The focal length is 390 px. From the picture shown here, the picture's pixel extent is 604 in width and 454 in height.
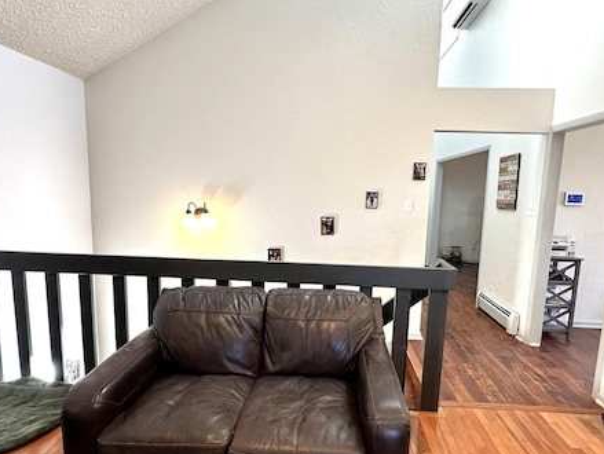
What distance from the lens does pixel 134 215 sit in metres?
3.67

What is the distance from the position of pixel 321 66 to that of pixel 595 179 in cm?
289

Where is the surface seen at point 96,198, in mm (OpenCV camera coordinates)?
(-1908, -258, 3661)

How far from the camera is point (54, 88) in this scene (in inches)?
124

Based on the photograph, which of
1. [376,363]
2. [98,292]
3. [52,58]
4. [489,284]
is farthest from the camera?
[489,284]

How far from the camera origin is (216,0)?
11.2ft

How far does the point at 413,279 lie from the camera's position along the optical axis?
2.16 metres

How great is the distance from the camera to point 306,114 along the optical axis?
3463 mm

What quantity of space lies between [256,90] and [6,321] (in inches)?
102

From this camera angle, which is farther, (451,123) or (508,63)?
(508,63)

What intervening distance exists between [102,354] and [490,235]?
441 cm

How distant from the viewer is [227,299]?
6.70 feet

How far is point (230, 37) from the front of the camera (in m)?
3.45

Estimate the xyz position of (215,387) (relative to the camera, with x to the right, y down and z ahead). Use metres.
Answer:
(-0.40, 0.75, 1.79)

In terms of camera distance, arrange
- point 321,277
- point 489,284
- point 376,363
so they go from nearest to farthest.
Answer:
point 376,363 < point 321,277 < point 489,284

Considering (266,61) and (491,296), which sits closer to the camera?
(266,61)

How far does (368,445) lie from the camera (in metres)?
1.37

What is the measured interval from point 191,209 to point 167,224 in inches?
11.8

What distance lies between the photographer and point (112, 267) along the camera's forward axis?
7.80 feet

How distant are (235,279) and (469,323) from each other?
2.97m

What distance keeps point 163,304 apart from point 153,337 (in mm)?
176

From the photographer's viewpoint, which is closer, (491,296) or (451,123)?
(451,123)

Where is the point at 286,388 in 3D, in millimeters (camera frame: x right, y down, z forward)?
(-69, 763, 1793)
